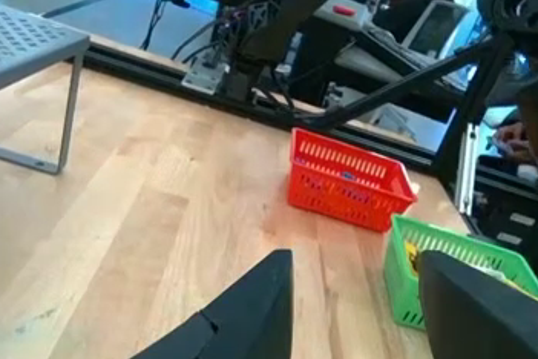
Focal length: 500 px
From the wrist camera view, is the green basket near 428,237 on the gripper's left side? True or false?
false
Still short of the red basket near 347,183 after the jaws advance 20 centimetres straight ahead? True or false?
true
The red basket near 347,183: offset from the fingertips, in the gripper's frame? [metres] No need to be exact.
The TCP reaches the red basket near 347,183 after a tool-frame translation of 0.03 metres to the right, 0.14 metres down and 0.42 metres forward.
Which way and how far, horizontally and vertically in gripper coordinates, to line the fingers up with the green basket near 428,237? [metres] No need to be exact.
It's 0.11 metres to the right and 0.17 metres down in the gripper's frame.
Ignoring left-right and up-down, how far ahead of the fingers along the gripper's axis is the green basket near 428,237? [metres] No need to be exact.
0.36 metres from the fingertips.
